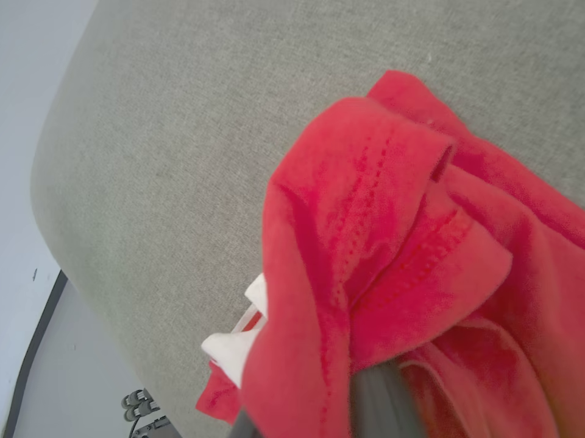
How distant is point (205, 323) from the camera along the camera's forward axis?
19.2cm

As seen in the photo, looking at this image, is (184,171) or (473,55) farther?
(184,171)

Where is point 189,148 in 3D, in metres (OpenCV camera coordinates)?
(-0.069, -0.048, 0.212)

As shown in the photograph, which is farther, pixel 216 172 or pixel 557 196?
pixel 216 172

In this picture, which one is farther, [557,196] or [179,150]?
[179,150]

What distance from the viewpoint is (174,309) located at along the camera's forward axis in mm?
210

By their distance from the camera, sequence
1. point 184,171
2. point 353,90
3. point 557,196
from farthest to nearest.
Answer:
point 184,171 > point 353,90 > point 557,196

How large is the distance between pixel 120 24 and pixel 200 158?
0.205 meters

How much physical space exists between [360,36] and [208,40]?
4.70 inches

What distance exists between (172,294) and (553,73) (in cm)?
23.9

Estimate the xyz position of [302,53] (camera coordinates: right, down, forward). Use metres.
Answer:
(0.006, -0.096, 0.173)

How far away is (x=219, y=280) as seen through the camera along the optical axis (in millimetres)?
187

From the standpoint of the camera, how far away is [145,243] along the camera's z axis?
23.2 centimetres

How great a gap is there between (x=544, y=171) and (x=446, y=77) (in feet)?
0.193

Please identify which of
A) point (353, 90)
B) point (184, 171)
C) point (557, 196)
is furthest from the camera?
point (184, 171)

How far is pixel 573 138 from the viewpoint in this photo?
0.101 metres

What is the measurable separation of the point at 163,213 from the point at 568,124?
23.3cm

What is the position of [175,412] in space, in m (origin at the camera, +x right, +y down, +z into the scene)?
(-0.078, 0.130, 0.208)

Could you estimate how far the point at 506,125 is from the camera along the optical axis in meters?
0.113

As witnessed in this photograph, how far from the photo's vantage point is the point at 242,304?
176mm

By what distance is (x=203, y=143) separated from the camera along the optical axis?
20.5 cm

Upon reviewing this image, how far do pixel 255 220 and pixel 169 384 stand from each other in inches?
5.24

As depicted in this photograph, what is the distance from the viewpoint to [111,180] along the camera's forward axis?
0.265 m
